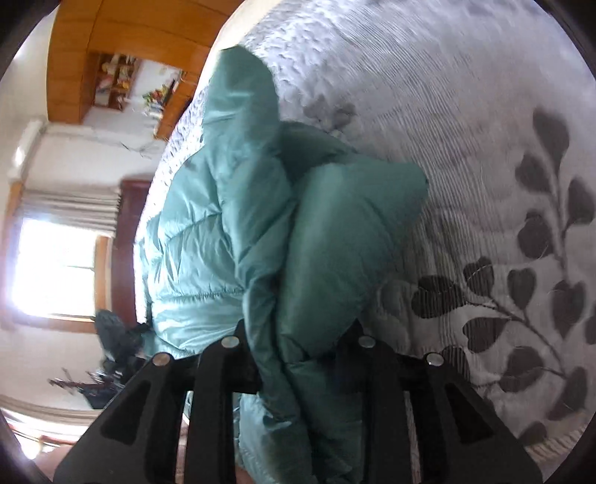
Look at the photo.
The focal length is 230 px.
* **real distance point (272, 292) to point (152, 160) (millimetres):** 3211
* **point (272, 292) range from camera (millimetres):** 92
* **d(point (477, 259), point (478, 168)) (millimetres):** 43
